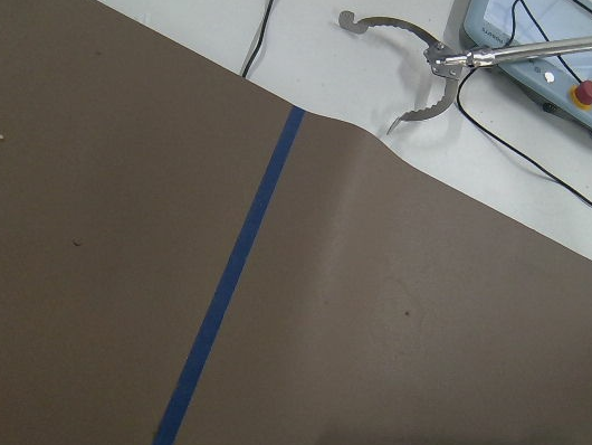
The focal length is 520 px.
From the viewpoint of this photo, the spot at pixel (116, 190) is 30.9 cm away.
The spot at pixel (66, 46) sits 33.4 cm from the camera.
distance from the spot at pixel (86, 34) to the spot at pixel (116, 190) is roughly 11.3 cm
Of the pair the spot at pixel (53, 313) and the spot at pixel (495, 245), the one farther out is the spot at pixel (495, 245).
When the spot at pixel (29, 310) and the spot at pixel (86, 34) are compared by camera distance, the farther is the spot at pixel (86, 34).
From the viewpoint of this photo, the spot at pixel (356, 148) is 38.2 cm away.
